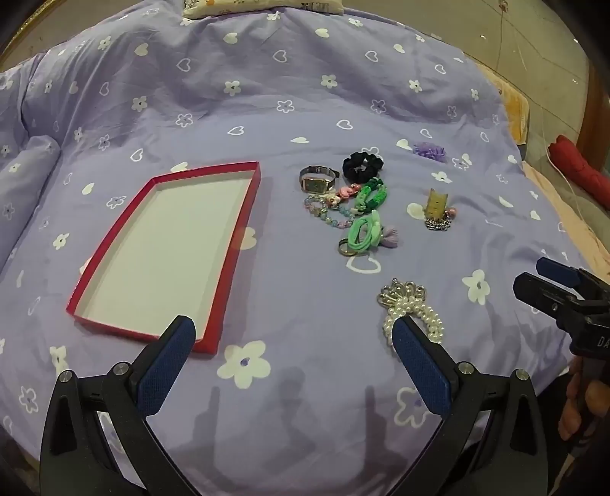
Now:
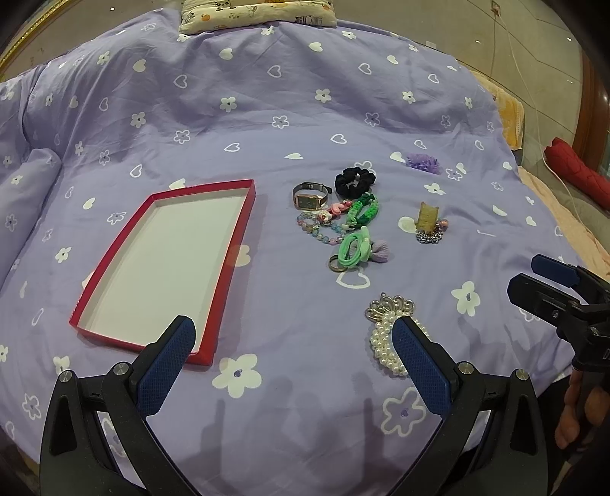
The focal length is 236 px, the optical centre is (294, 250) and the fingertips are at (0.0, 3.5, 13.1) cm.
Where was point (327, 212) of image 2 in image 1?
[335, 195]
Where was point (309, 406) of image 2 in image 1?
[320, 397]
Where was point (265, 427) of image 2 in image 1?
[273, 421]
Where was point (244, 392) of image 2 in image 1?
[251, 382]
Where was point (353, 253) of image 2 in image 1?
[363, 237]
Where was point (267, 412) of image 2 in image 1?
[275, 405]
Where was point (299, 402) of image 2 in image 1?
[310, 393]
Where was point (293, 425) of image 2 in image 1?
[304, 417]
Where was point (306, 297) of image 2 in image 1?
[315, 282]
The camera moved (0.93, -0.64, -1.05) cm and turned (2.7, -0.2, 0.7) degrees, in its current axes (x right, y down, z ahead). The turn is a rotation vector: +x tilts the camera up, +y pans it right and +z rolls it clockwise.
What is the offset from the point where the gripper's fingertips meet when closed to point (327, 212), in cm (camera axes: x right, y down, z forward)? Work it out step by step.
Same point in image 1: (335, 195)
Lens distortion: small
Without the rotation = (335, 195) rotated by (-2.7, 0.2, -0.7) degrees = (335, 206)
Parallax in x = 335 − 327 = 8 px, too small to triangulate
Estimated depth ≈ 32.3 cm
Right of the camera ≈ 4.7 cm
Down from the camera ≈ -5.4 cm
From the fingertips = (right, down, depth) − fingertips = (4.7, -5.4, 32.3) − (0.0, 3.5, 13.1) = (4.7, -8.9, 19.2) cm
Between the fingers? no
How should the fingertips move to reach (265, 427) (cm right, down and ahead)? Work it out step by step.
Same point in image 1: (273, 421)
Lens distortion: too large to triangulate
Estimated depth ≈ 13.7 cm
Right of the camera ≈ -2.1 cm
Down from the camera ≈ 13.0 cm
From the fingertips = (right, down, depth) − fingertips = (-2.1, 13.0, 13.7) − (0.0, 3.5, 13.1) = (-2.1, 9.5, 0.6) cm
Between the fingers? no
